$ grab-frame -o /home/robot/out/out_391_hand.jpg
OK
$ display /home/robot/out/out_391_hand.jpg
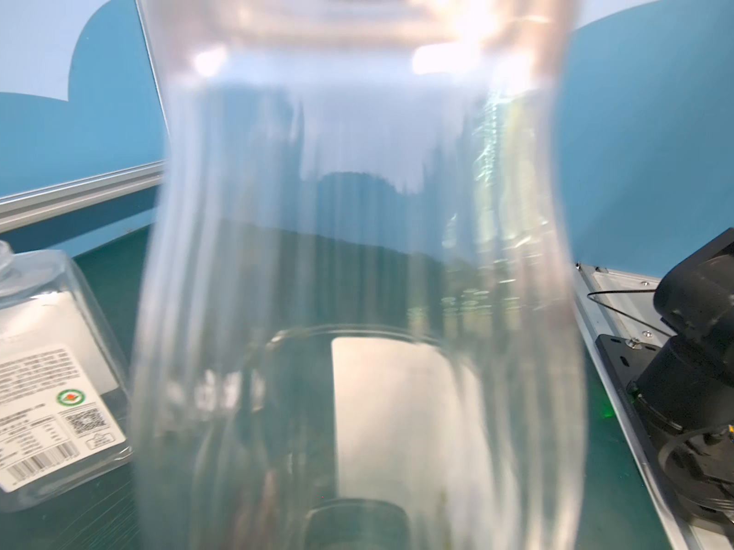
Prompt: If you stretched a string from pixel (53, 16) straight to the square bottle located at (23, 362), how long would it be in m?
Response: ~0.484 metres.

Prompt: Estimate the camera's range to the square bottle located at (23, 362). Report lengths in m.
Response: ~0.133 metres.

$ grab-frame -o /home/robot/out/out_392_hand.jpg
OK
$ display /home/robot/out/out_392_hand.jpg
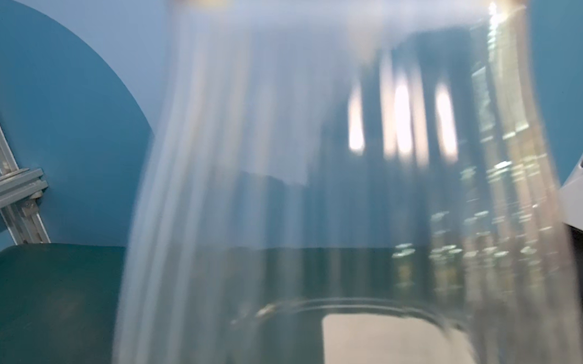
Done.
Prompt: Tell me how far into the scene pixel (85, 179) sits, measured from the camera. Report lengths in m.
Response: ~0.653 metres.

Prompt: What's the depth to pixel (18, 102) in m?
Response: ~0.635 metres.

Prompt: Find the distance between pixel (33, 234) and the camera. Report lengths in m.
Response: ~0.667 metres.

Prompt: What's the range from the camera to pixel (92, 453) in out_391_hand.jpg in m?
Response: ~0.170 metres.

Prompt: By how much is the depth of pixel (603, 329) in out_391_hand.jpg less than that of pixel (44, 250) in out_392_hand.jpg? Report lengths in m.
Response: 0.227 metres.

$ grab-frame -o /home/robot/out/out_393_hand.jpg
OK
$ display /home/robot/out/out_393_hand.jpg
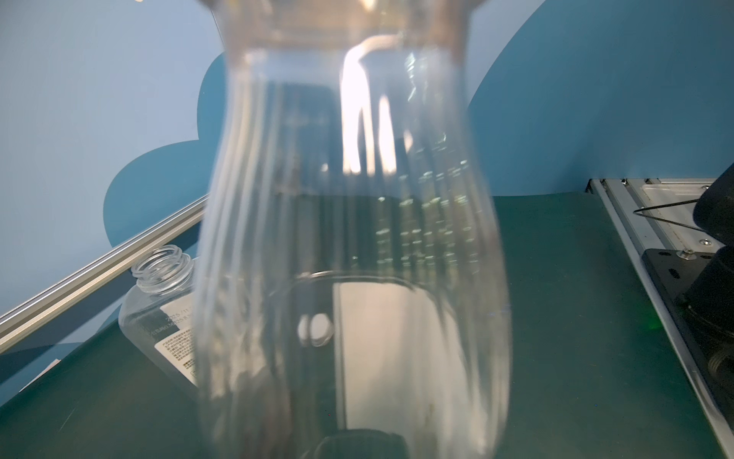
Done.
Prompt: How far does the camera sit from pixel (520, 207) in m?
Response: ~0.446 metres.

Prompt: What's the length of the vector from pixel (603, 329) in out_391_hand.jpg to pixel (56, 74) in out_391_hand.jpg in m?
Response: ~0.750 metres.

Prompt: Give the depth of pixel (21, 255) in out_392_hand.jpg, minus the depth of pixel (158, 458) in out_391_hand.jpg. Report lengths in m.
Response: 0.418 metres.

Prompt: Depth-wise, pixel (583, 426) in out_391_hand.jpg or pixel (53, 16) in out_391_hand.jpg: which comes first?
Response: Pixel (583, 426) in out_391_hand.jpg.

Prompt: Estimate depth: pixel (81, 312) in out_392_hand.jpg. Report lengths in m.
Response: ~0.455 metres.

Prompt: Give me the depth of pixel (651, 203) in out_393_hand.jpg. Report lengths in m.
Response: ~0.387 metres.

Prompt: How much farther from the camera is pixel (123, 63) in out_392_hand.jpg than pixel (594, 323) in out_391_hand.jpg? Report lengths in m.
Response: 0.204 metres.

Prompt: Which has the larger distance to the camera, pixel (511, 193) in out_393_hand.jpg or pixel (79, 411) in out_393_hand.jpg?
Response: Pixel (511, 193) in out_393_hand.jpg.

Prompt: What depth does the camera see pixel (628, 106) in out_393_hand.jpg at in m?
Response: ~0.386 metres.

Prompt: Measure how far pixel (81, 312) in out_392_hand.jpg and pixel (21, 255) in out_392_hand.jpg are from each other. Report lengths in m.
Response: ~0.200 metres.

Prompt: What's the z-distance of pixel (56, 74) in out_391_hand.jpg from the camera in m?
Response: ~0.408 metres.

